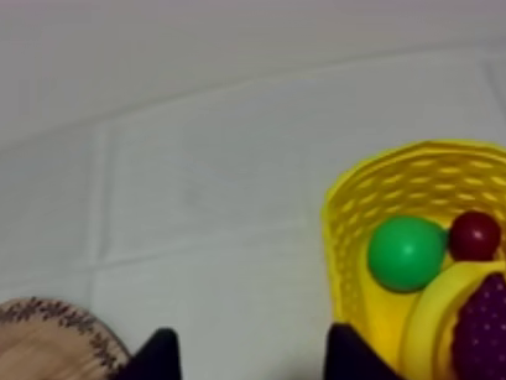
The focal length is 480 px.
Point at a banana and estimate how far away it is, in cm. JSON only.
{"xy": [454, 285], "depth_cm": 36.8}
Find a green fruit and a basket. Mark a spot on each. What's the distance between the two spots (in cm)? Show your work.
Green fruit: at (406, 251), depth ≈ 36.9 cm
Basket: at (432, 180), depth ≈ 38.7 cm
Gap across the image ≈ 6.6 cm
Depth gap = 38.7 - 36.9 = 1.8 cm
Straight-line distance = √(gap across the image² + depth gap²) = √(6.6² + 1.8²) = 6.8 cm
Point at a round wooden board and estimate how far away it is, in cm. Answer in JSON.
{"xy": [36, 354], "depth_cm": 44.9}
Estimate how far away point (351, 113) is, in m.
0.505
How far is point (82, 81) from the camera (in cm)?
52.3
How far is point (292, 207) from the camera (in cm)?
46.9
